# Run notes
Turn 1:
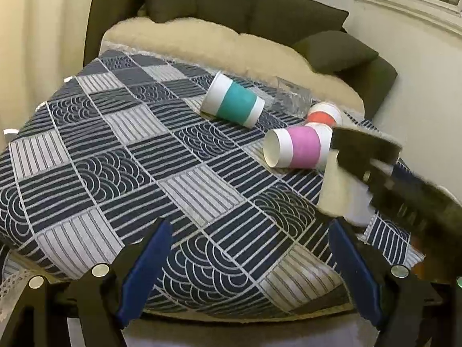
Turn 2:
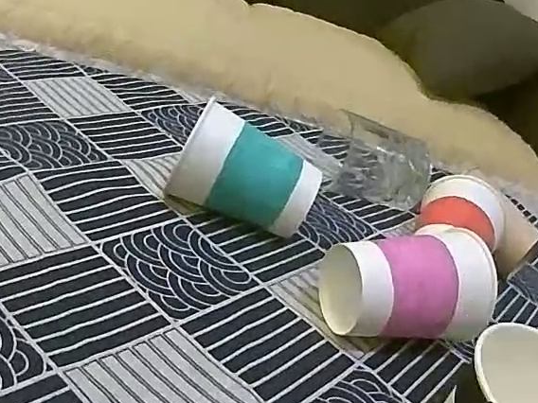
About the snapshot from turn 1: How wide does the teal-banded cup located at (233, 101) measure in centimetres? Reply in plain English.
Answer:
The span of the teal-banded cup located at (233, 101) from edge to edge is 6.2 centimeters.
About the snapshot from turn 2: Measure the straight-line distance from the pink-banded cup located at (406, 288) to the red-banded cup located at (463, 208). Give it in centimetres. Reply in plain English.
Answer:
The pink-banded cup located at (406, 288) and the red-banded cup located at (463, 208) are 13.1 centimeters apart.
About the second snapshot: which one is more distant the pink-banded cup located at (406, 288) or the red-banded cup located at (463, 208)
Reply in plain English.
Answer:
As for the pink-banded cup located at (406, 288) and the red-banded cup located at (463, 208), the farther away is the red-banded cup.
